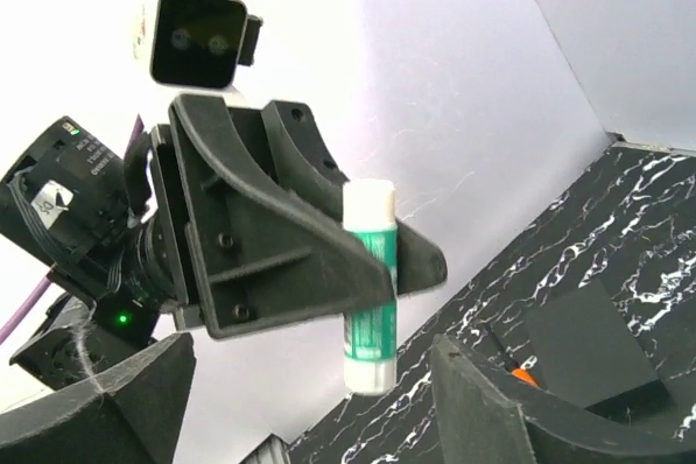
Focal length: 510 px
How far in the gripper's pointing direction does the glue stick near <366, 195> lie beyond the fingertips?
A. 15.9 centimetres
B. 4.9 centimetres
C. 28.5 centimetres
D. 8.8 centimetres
B
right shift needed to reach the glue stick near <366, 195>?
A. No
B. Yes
B
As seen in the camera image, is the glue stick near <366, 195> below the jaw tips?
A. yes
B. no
B
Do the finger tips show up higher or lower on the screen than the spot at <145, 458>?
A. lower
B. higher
B
